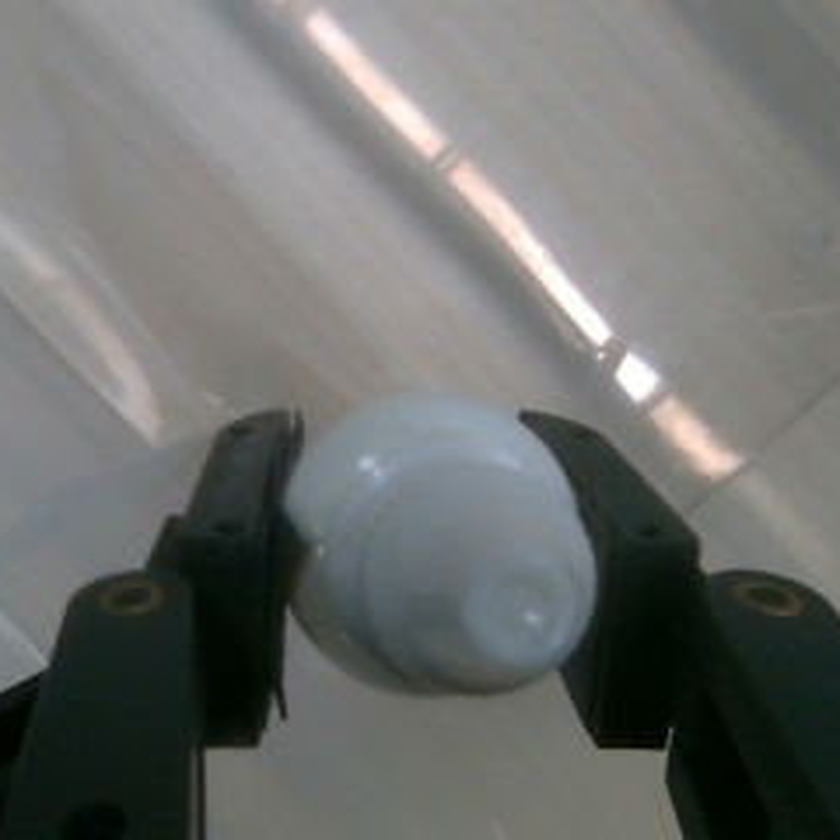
true width of the white dropper bottle at pixel (442,586): 1.1 inches.
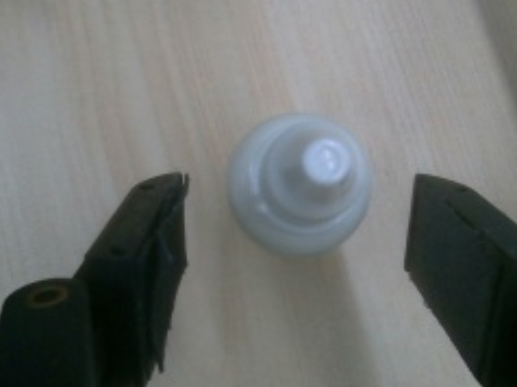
true width of the small white bottle at pixel (272,188): 1.7 inches.
